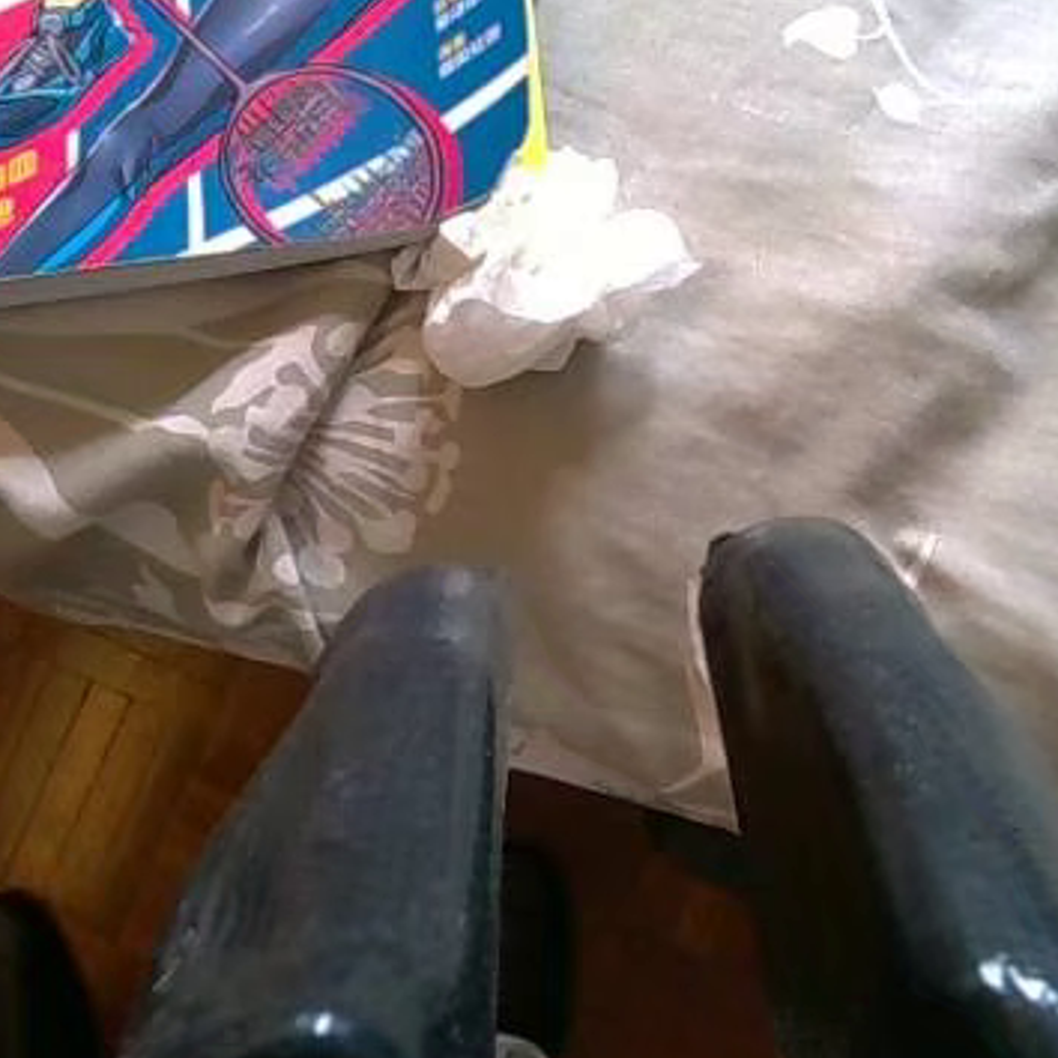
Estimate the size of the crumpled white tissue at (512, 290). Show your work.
Physical size: about 4.4 cm
Opposite edges: (432, 352), (622, 208)
Size in pixels = sqrt((622 - 432)^2 + (352 - 208)^2) = 238 px
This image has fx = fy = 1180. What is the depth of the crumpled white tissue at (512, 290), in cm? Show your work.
Distance = focal length * physical size / size in pixels = 1180 * 4.4 / 238 = 21.8 cm
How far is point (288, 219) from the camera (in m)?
0.206
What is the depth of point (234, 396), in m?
0.215
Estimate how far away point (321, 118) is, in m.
0.209
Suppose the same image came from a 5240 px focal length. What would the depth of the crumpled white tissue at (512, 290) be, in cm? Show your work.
Distance = focal length * physical size / size in pixels = 5240 * 4.4 / 238 = 96.9 cm
